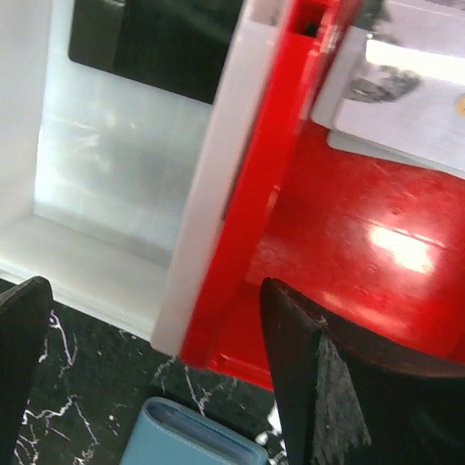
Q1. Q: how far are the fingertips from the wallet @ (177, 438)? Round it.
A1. approx 13 centimetres

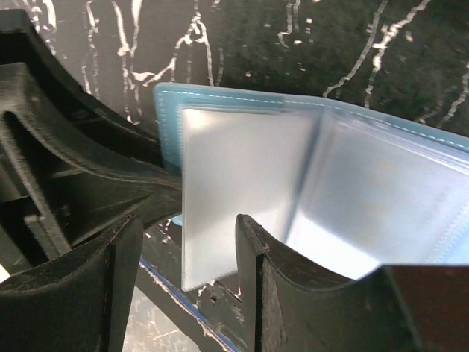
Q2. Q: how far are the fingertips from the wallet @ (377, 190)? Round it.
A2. approx 8 centimetres

